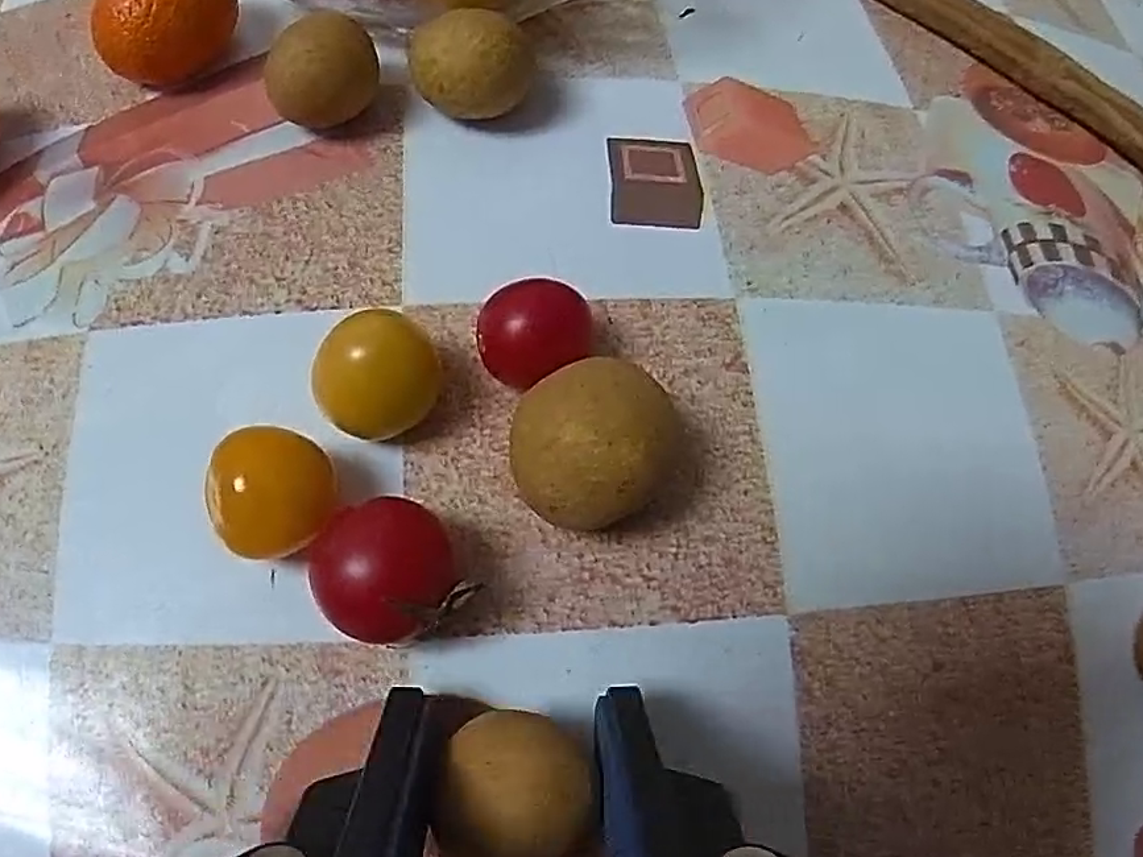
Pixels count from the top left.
Operator: Does the brown fruit at (599, 431) measure more than 1 centimeter in width? True or false?
Robot: true
Operator: Looking through the camera, how would the red tomato at (533, 325) have to move, left/right, up/down and forward/back, to end up at the brown fruit at (599, 431)? I need it in cm.
Robot: right by 1.0 centimeters, down by 1.9 centimeters, back by 1.3 centimeters
